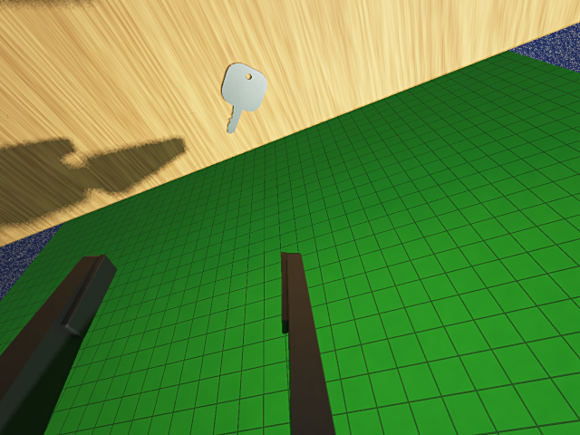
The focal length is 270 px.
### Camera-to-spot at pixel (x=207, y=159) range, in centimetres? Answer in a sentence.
Along the camera's viewing axis, the spot at pixel (x=207, y=159) is 22.2 centimetres out.

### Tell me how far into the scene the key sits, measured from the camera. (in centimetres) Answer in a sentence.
Looking through the camera, the key is about 18.7 centimetres away.

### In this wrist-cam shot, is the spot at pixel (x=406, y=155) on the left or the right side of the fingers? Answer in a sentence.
To line up with the spot at pixel (x=406, y=155), the gripper must shift right.

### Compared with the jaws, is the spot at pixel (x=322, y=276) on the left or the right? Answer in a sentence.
The lateral correction needed for the spot at pixel (x=322, y=276) is to the right.

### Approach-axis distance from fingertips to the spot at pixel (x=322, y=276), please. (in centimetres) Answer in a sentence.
In the gripper's forward direction, the gap from the tips to the spot at pixel (x=322, y=276) measures 6.7 centimetres.

